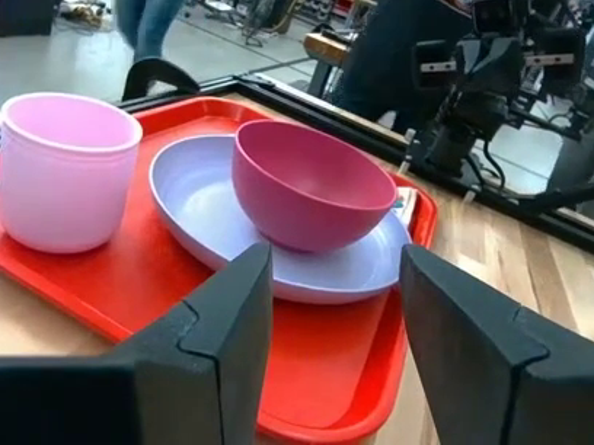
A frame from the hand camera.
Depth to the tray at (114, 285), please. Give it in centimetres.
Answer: ~31.9 cm
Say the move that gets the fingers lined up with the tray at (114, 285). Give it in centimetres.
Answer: Left: 13.7 cm; down: 11.6 cm
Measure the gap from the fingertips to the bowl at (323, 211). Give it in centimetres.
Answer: ~23.8 cm
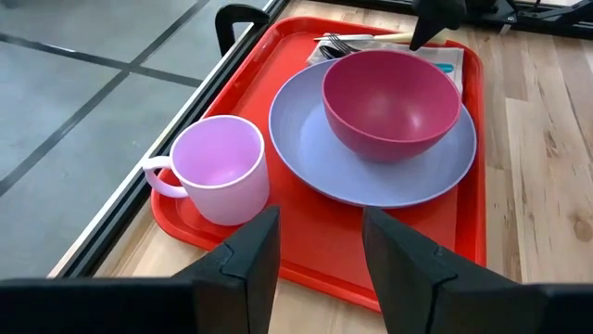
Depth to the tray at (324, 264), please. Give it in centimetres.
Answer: ~30.1 cm
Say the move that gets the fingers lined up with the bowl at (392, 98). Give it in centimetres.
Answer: Right: 11.0 cm; up: 1.0 cm
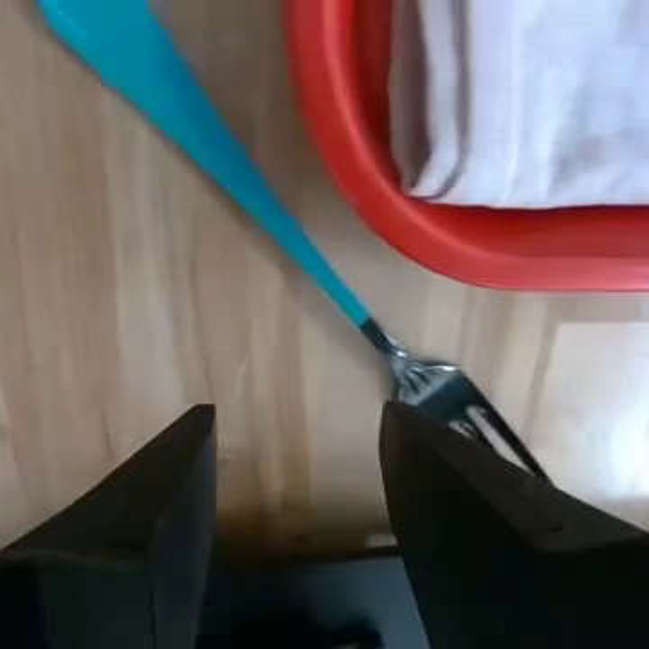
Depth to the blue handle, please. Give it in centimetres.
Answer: ~13.4 cm
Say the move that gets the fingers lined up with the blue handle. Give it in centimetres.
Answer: Left: 4.1 cm; up: 7.3 cm
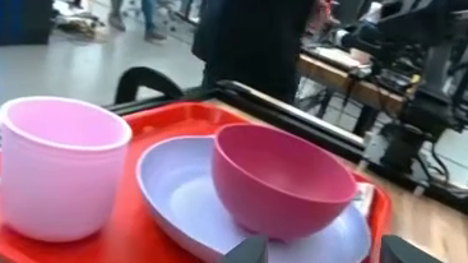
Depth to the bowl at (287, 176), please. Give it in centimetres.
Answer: ~47.0 cm
